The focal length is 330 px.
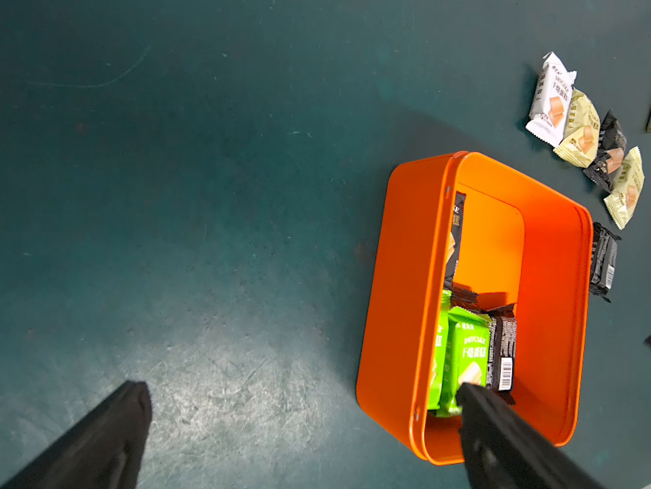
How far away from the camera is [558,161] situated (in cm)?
37.8

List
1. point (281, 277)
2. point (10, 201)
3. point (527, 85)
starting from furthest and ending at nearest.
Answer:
point (527, 85), point (281, 277), point (10, 201)

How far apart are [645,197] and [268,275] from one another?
0.596 metres

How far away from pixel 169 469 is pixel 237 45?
226 mm

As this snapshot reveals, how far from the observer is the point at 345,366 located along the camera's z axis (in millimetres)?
236

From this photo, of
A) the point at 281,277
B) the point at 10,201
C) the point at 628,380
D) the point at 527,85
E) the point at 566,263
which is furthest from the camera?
the point at 628,380

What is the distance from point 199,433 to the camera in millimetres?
187

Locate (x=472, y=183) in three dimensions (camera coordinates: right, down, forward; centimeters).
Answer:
(12.3, -4.9, 28.3)

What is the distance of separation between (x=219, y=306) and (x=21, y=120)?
0.126 m

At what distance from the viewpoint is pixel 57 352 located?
150mm

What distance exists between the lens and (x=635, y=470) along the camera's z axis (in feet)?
1.644

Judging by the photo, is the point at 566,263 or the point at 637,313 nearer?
the point at 566,263

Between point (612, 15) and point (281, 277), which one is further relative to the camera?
point (612, 15)

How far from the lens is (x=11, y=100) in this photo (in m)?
0.135

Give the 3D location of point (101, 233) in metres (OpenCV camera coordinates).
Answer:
(-0.112, -0.005, 0.156)

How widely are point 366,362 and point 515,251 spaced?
0.195 metres

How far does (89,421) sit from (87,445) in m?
0.011

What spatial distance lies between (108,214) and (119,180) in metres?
0.017

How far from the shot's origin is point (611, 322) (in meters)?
0.448

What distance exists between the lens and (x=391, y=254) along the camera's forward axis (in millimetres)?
232

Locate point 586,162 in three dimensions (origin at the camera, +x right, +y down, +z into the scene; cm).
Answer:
(29.3, -8.8, 38.4)

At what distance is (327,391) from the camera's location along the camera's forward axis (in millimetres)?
230

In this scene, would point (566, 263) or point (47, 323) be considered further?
point (566, 263)
